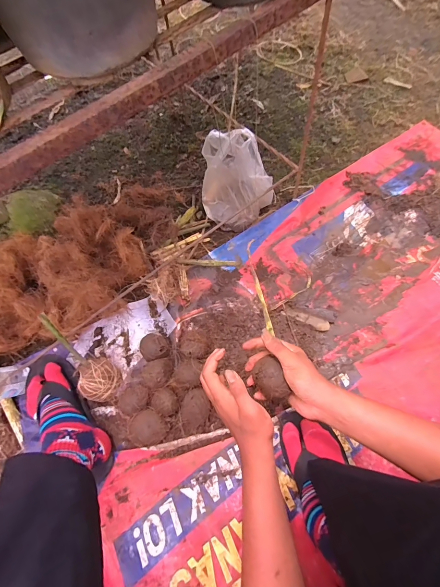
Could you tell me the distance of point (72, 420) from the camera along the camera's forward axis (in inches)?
22.90

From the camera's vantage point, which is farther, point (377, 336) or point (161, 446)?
point (377, 336)

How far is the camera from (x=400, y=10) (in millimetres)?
1371

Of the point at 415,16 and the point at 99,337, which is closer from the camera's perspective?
the point at 99,337

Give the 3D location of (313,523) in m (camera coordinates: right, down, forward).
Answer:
(0.155, 0.382, 0.496)

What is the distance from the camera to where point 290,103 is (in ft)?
3.55

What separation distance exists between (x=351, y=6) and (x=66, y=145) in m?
1.80

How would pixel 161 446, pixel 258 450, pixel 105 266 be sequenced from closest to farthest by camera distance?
pixel 258 450 < pixel 161 446 < pixel 105 266

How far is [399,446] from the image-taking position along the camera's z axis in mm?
364

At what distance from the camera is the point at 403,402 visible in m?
0.64

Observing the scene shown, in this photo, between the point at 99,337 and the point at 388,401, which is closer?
the point at 388,401

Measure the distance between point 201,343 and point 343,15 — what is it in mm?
1674

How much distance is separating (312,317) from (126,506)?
55.9 centimetres

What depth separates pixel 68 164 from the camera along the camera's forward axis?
1002 mm

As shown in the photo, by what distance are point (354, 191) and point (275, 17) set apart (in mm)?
595

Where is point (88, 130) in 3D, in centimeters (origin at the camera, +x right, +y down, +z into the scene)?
(-15.0, -18.5, 34.1)

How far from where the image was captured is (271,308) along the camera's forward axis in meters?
0.75

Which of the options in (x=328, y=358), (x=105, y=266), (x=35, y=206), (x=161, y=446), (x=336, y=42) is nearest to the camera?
(x=161, y=446)

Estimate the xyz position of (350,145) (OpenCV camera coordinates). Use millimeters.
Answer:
(423, -481, 970)

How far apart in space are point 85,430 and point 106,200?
64.6 cm

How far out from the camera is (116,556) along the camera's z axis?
0.55 m

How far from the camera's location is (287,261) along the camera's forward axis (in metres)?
0.80

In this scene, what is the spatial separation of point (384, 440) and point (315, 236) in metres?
0.56
